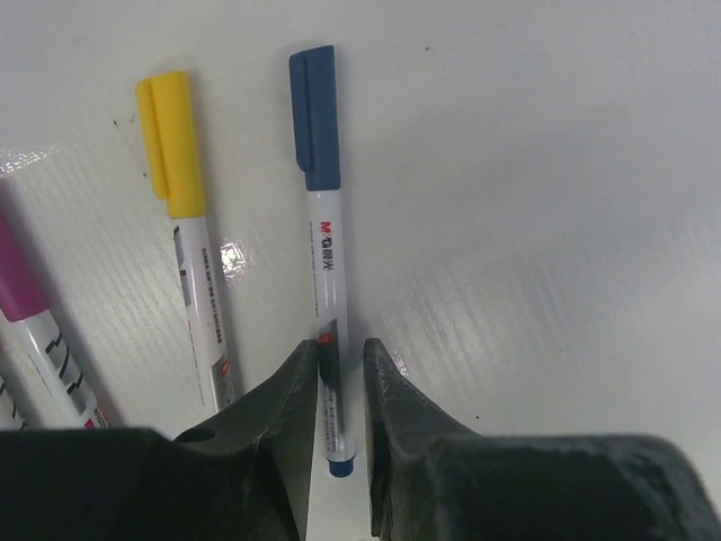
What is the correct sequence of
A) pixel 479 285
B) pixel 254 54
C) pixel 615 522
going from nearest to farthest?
pixel 615 522 < pixel 254 54 < pixel 479 285

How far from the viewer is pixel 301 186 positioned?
13.8 cm

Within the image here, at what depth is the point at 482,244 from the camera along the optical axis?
14.9 cm

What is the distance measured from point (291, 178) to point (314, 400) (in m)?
0.070

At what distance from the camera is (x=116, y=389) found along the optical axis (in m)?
0.146

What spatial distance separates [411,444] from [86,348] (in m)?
0.121

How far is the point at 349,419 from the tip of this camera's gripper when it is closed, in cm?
2.7

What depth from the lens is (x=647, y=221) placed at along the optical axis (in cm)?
15.4

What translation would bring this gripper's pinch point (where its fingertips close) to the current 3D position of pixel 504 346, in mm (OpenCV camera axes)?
(58, 1, 10)

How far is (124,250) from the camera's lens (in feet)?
0.448

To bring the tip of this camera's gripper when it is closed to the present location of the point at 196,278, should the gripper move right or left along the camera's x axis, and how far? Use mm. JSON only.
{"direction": "left", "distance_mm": 44}

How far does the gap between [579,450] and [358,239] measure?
0.115 meters

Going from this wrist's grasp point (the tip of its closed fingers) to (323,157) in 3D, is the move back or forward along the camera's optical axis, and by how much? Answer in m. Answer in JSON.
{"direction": "back", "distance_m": 0.019}

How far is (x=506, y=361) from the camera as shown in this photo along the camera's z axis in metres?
0.160

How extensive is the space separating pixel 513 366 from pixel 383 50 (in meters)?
0.117

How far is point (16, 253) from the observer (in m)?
0.129

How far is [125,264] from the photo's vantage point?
138 mm

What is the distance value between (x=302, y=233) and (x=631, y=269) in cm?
11.8

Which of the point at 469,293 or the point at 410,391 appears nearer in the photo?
the point at 410,391

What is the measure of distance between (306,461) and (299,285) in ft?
0.177

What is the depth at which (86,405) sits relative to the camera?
5.51 inches

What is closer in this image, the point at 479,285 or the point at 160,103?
the point at 160,103

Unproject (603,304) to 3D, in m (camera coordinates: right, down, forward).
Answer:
(0.087, 0.011, 0.159)

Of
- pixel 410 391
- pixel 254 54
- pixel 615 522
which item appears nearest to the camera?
pixel 615 522

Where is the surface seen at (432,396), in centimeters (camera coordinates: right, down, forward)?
(2.4, 4.4, 16.0)

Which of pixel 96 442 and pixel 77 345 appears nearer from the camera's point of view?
pixel 96 442

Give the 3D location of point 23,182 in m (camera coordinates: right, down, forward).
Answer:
(-0.102, -0.028, 0.129)
